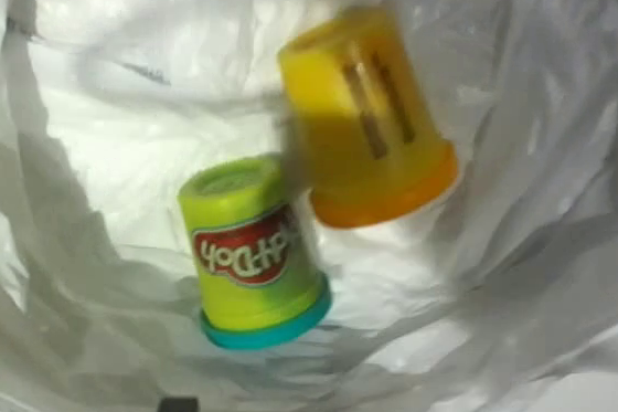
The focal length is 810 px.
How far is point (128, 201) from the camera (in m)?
0.303
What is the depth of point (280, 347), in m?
0.310
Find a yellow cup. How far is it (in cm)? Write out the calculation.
Pixel: (382, 165)
Endpoints: (312, 28), (401, 215)
Size in the image = sqrt((401 - 312)^2 + (215 - 28)^2) = 207 px
Real size: about 6.4 cm
Distance = focal length * real size / size in the image = 810 * 6.4 / 207 = 25.0 cm
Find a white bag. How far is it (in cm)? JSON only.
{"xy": [39, 49], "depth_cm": 26.4}
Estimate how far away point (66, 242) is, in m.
0.298
